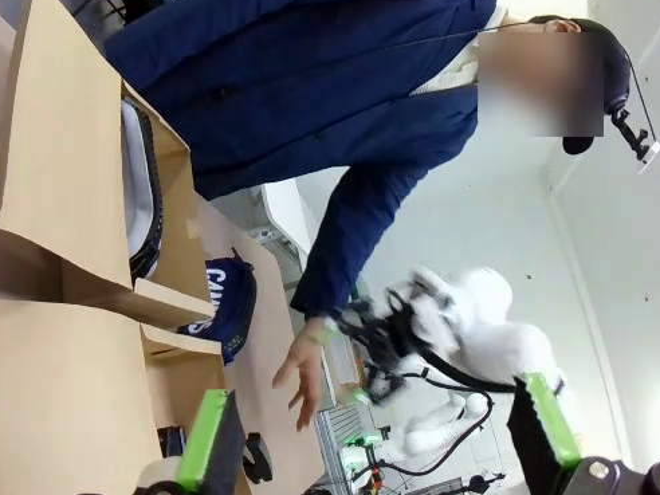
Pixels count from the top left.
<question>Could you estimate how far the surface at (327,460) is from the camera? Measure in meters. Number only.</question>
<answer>1.985</answer>
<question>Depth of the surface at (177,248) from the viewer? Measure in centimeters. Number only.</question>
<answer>59.9</answer>
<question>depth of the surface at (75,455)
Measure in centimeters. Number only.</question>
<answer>26.8</answer>
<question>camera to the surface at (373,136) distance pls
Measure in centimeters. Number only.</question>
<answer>79.0</answer>
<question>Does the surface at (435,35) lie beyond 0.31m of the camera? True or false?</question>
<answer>true</answer>
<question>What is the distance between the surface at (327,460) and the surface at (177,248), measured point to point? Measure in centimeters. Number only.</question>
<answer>167.7</answer>
